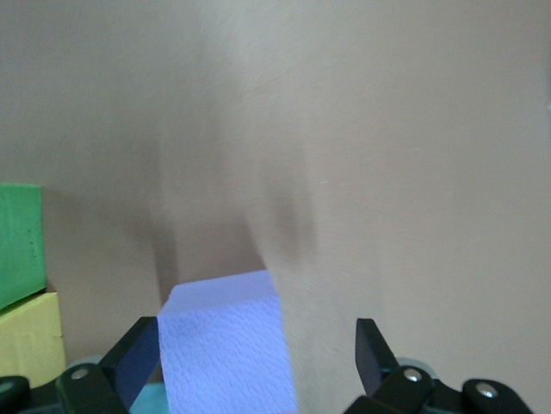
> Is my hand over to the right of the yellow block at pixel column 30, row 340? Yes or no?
Yes
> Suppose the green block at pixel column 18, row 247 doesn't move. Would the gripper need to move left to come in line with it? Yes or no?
Yes
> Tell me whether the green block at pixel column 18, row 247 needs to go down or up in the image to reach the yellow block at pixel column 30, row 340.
down
